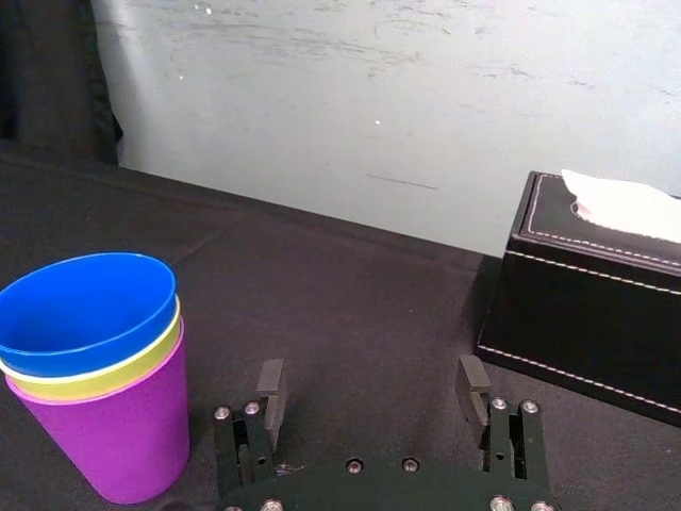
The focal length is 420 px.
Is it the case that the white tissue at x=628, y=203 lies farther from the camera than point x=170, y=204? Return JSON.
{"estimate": false}
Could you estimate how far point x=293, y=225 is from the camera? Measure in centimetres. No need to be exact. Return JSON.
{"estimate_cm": 44}
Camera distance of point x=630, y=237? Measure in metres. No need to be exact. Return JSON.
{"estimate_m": 0.24}
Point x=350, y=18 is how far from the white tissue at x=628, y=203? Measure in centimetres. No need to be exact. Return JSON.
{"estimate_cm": 50}
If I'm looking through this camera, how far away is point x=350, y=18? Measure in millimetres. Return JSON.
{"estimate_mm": 606}
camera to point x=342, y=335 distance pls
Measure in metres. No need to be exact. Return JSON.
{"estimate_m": 0.30}
